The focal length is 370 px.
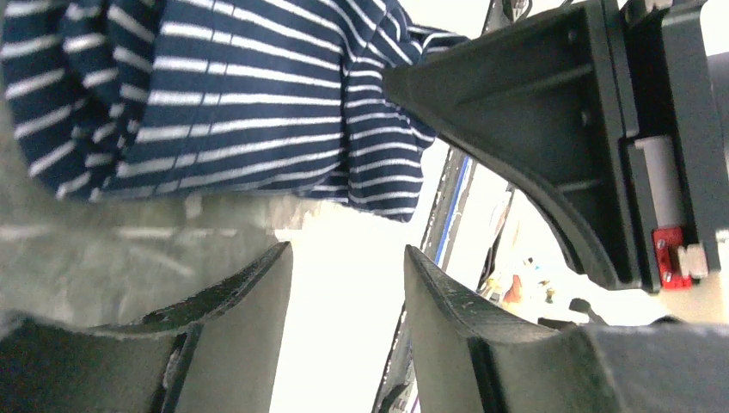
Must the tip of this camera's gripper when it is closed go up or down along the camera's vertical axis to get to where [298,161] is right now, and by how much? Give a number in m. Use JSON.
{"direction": "up", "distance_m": 0.033}

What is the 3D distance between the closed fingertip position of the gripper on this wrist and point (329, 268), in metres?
0.053

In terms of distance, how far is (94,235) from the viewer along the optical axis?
0.088 metres

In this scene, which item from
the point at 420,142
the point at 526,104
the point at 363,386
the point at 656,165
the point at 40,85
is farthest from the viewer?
the point at 363,386

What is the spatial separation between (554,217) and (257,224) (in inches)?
4.69

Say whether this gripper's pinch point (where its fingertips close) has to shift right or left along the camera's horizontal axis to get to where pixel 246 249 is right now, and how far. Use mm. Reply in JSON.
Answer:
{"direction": "left", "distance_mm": 37}

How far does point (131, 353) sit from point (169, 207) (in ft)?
0.217

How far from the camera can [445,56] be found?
0.468 ft

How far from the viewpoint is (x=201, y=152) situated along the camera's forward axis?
90mm

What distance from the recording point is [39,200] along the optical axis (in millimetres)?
76

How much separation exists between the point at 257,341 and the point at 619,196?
12.2cm

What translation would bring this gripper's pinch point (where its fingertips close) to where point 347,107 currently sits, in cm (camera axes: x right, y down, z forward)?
(0.0, -5.6, -0.7)

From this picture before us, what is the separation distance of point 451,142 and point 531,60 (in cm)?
4.2

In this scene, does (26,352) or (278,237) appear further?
(278,237)

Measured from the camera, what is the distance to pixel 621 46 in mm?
119

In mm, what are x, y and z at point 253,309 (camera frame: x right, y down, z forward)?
(-28, 25, 92)

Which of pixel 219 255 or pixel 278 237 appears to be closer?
pixel 219 255

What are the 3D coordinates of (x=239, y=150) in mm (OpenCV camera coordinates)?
(-34, -16, 100)

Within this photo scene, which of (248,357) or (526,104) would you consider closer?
(248,357)

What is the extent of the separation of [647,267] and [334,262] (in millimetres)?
137

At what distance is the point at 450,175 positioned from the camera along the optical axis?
364 millimetres

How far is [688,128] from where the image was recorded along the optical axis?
10.9 centimetres

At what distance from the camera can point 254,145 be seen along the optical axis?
0.343 feet

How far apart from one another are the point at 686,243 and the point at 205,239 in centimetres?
15.2

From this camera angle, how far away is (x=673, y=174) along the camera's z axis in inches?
4.56

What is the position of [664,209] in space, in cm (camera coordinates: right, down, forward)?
(9.6, 0.0, 11.7)

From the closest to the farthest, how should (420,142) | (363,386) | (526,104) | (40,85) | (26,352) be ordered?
(26,352), (40,85), (526,104), (420,142), (363,386)
